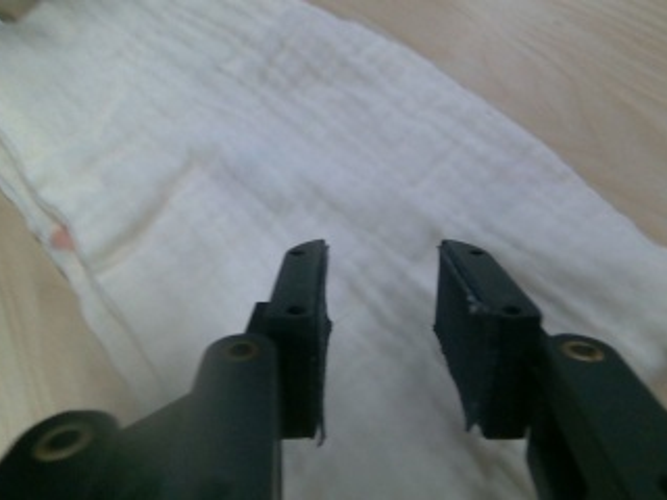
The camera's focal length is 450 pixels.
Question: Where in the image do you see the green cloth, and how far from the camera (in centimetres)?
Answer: Not in view

Question: Find the cloth and give the pixel.
Answer: <319, 136>

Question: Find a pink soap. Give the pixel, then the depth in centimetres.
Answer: No pink soap in this image

